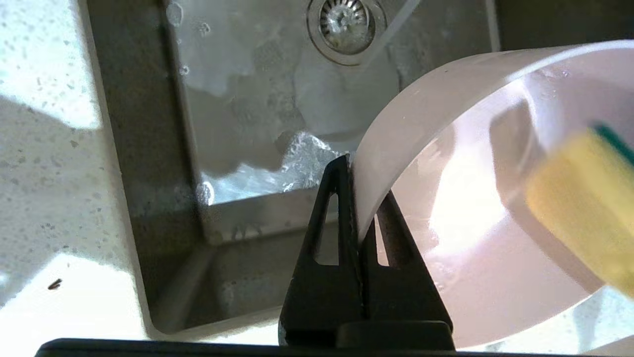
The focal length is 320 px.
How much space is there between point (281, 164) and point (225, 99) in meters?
0.111

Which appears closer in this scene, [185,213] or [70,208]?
[70,208]

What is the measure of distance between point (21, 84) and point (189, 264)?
0.200 meters

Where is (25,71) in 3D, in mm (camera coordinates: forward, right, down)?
(186, -169, -63)

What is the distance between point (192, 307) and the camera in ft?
0.797

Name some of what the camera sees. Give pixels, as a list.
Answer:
- pink wall [446, 99]

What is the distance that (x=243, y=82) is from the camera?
1.389 ft

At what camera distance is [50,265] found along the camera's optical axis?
18.9cm

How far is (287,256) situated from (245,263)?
44mm

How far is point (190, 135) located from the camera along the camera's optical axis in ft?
1.338

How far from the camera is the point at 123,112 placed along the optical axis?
22.7cm

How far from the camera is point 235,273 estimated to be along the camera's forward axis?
0.315 m

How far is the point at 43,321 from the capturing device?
0.619 ft

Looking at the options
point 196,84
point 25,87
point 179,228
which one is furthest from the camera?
point 196,84

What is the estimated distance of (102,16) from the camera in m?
0.219

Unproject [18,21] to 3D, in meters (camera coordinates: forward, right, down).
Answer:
(0.185, -0.172, -0.092)

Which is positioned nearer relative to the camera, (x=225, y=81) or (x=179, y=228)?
(x=179, y=228)

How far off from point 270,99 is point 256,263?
21.7 cm
